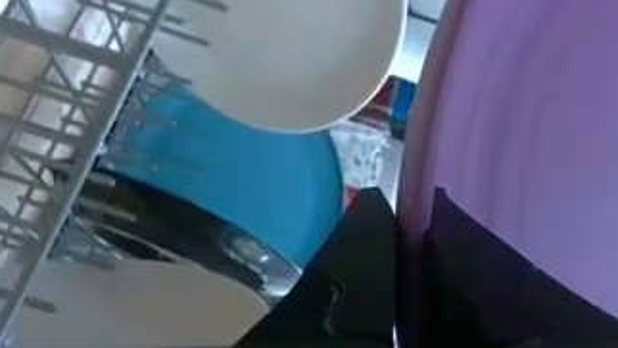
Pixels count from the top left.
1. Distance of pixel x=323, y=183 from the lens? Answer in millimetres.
about 735 mm
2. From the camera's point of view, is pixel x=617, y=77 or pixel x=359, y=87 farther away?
pixel x=359, y=87
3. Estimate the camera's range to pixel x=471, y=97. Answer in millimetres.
about 116 mm
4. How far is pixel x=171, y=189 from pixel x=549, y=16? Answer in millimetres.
about 543 mm
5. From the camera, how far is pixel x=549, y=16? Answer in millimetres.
about 128 mm
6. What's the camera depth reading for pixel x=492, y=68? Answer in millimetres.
about 120 mm
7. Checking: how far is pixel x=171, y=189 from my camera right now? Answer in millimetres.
about 636 mm
